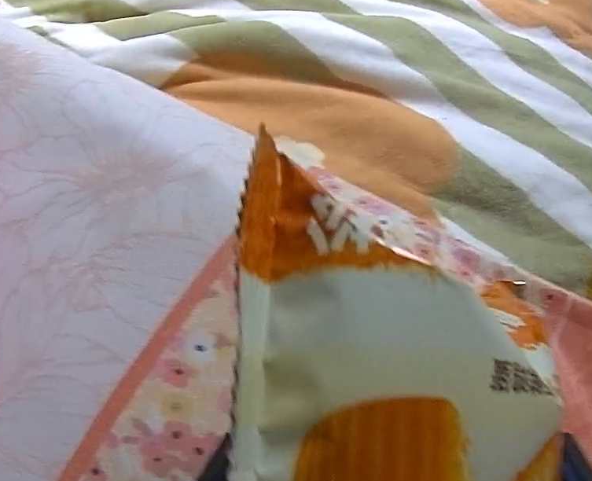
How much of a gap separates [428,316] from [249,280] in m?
0.030

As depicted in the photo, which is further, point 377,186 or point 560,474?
point 377,186

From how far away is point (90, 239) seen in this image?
0.149 meters

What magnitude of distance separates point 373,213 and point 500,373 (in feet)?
0.359

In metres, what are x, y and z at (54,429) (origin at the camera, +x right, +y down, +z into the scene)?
(-0.072, 0.050, 0.120)

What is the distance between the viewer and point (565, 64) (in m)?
0.544

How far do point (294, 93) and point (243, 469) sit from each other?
400 millimetres

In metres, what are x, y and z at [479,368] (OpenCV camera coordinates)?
(0.031, 0.021, 0.076)

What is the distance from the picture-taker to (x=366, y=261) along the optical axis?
79 millimetres

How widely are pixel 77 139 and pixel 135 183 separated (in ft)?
0.113

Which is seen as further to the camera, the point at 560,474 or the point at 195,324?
the point at 195,324

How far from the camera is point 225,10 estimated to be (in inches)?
18.91

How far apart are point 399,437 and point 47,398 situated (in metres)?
0.106

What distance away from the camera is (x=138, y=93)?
0.193 m

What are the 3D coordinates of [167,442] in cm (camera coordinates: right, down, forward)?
(-3.8, 5.4, 12.3)

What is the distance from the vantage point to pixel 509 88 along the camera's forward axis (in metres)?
0.492

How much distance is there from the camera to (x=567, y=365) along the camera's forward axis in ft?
0.496

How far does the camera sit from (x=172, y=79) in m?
0.422

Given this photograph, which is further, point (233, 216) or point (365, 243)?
point (233, 216)

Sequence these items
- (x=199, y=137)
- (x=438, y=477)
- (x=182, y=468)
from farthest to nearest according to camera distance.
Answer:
(x=199, y=137), (x=182, y=468), (x=438, y=477)

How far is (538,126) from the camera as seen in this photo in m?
0.467

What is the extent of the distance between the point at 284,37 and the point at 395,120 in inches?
5.46

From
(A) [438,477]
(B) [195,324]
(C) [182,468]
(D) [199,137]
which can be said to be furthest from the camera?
(D) [199,137]
